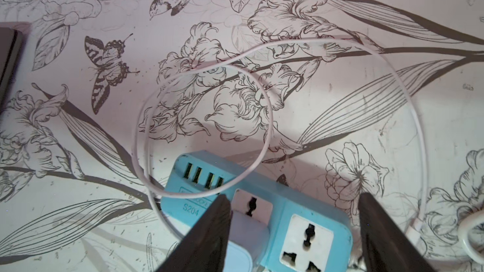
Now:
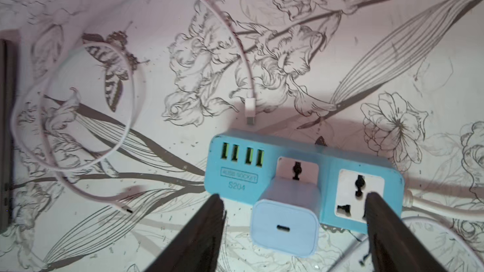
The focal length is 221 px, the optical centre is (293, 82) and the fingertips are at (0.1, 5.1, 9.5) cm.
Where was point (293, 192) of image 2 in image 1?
[242, 228]
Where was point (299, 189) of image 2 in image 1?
[249, 226]
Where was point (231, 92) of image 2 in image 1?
[207, 115]
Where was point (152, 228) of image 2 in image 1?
[102, 239]
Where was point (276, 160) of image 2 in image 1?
[234, 191]
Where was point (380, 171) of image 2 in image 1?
[331, 224]
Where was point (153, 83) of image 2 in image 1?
[138, 93]
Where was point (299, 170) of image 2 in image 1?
[253, 206]
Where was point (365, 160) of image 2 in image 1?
[319, 209]
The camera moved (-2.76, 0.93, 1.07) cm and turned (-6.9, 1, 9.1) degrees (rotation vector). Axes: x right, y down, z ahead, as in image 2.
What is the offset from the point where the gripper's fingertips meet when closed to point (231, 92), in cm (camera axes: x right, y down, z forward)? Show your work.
In image 1: (207, 115)
Lens distortion: small
Without the rotation = (207, 115) rotated by (6.9, -1, -9.1) degrees = (208, 102)
Shift in x = 208 - 231 = -23 px
Pixels from centre = 208 - 293 = -85 px
Depth = (focal length * move right - pixels from centre * move ahead) / shift = (221 * (-2.76) - (-85) * 1.07) / (-23) = (-609.96 - (-90.95)) / (-23) = -519.01 / (-23) = 22.6 cm
Right of the camera = (x - centre x) * depth / focal length = (231 - 293) * 22.6 / 221 = -6.3 cm
Down from the camera = (y - centre y) * depth / focal length = (92 - 82) * 22.6 / 221 = 1.0 cm
From the fingertips = (right, down, depth) - fingertips = (-6.3, 1.0, 22.6) - (0.1, 5.1, 9.5) = (-6.4, -4.1, 13.1) cm
Between the fingers? no
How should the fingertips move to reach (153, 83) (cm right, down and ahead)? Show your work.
In image 1: (138, 93)
Lens distortion: small
Without the rotation = (138, 93) rotated by (6.9, -1, -9.1) degrees = (135, 91)
Shift in x = 135 - 153 = -18 px
Pixels from centre = 135 - 293 = -158 px
Depth = (focal length * move right - pixels from centre * move ahead) / shift = (221 * (-2.76) - (-158) * 1.07) / (-18) = (-609.96 - (-169.06)) / (-18) = -440.9 / (-18) = 24.5 cm
Right of the camera = (x - centre x) * depth / focal length = (153 - 293) * 24.5 / 221 = -15.5 cm
Down from the camera = (y - centre y) * depth / focal length = (83 - 82) * 24.5 / 221 = 0.1 cm
From the fingertips = (right, down, depth) - fingertips = (-15.5, 0.1, 24.5) - (0.1, 5.1, 9.5) = (-15.6, -5.0, 15.0) cm
Between the fingers? no
